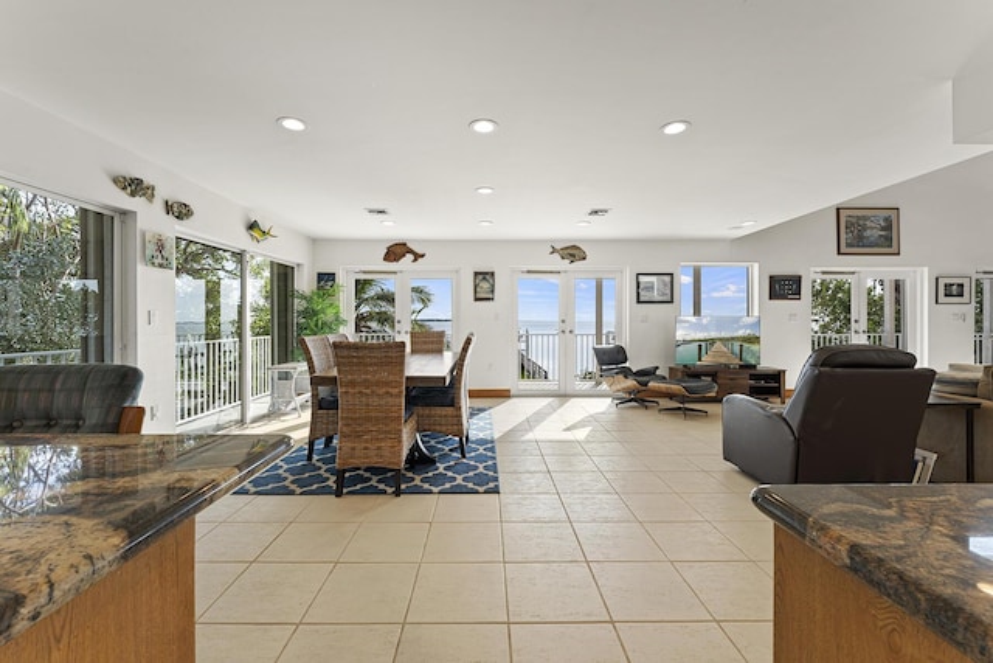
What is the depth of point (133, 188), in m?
3.170
